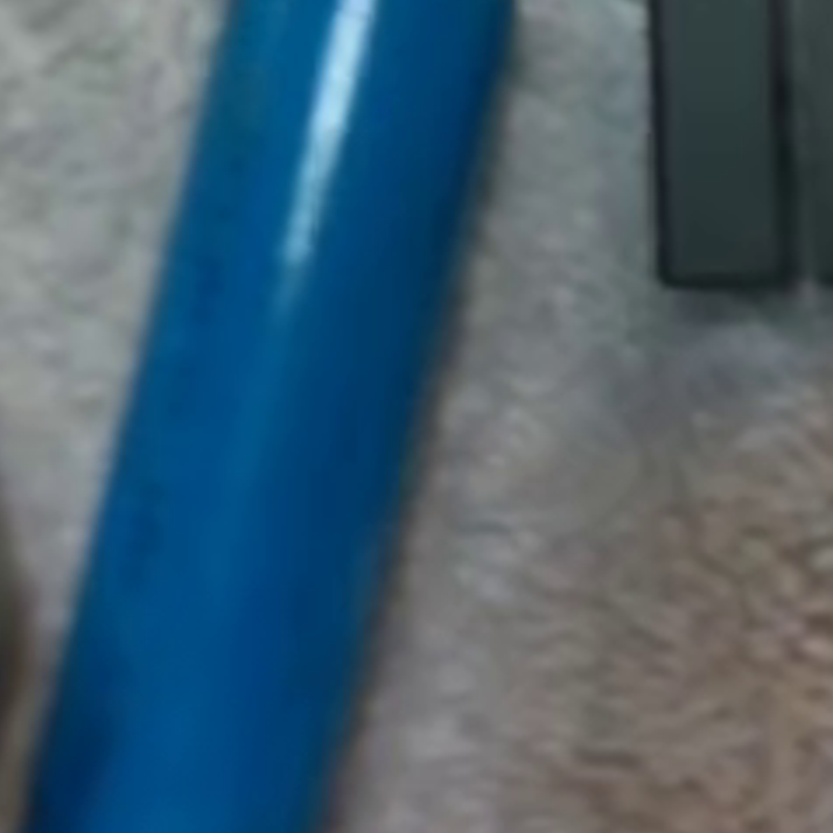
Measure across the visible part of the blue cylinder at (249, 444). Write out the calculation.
Physical size ≈ 1.7 cm
Opposite edges: (128, 414), (403, 483)
Size in pixels = √((403 − 128)² + (483 − 414)²) = 284 px
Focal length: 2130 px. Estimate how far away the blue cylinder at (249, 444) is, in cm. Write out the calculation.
Distance from the camera = focal length × physical size / size in pixels = 2130 × 1.7 / 284 = 12.8 cm
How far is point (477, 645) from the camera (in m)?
0.13
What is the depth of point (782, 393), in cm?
13.0
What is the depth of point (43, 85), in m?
0.15
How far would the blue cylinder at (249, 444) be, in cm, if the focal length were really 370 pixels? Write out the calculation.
Distance from the camera = focal length × physical size / size in pixels = 370 × 1.7 / 284 = 2.2 cm
